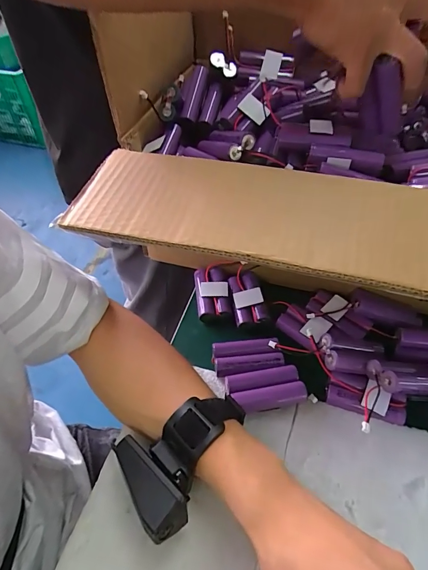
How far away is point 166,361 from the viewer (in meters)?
0.314

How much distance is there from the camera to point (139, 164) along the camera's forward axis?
1.104 feet

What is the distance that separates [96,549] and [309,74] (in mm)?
484

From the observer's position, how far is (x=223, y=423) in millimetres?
261

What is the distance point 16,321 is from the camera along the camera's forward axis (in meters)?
0.261

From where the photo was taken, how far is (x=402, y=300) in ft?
1.252

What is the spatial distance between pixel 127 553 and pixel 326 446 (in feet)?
0.558

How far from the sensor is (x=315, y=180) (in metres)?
0.294

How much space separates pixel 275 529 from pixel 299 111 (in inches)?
14.14

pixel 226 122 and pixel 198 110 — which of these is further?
pixel 198 110

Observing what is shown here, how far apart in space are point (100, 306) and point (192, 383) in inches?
4.11

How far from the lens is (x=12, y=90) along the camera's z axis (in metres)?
1.781

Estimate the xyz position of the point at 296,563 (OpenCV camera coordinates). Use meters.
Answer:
(0.046, 0.154, 0.198)

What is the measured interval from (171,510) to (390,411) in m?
0.199

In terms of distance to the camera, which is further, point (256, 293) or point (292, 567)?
point (256, 293)

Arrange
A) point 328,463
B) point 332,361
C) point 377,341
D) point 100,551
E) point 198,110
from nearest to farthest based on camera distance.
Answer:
1. point 100,551
2. point 328,463
3. point 332,361
4. point 377,341
5. point 198,110

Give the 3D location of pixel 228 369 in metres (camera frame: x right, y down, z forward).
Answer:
(0.013, 0.079, 0.333)

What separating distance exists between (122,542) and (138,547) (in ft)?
0.042

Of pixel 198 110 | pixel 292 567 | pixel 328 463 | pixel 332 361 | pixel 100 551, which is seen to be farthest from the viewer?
pixel 198 110

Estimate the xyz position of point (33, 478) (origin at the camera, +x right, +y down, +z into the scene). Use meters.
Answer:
(-0.188, 0.203, 0.375)

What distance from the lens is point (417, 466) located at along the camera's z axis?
0.927 feet

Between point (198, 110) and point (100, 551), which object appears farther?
point (198, 110)

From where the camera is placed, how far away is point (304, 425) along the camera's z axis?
1.011ft
